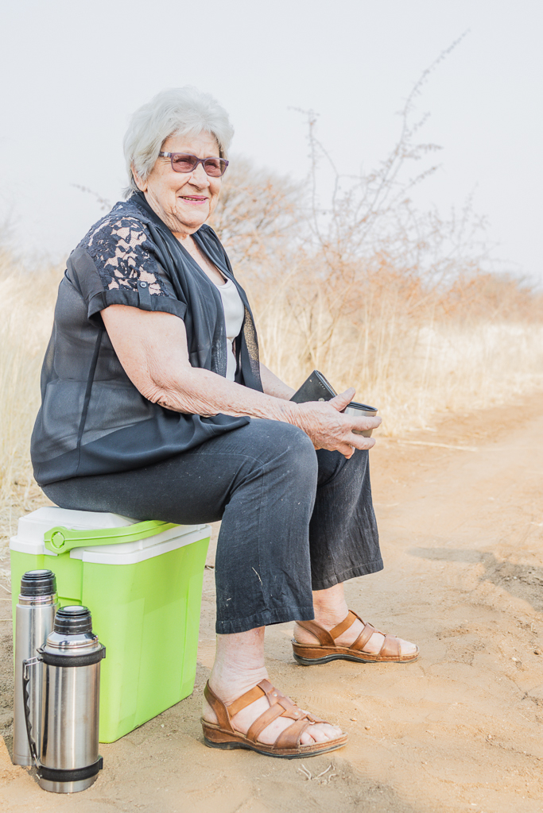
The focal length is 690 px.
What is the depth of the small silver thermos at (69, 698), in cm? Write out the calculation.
Edge pixels: (67, 606), (62, 792)
Actual size across the view ≈ 37.9 cm
Size in the image = √((67 - 62)² + (792 - 606)²) = 186 px
Depth = focal length · actual size / size in the image = 690 · 37.9 / 186 = 140.6 cm
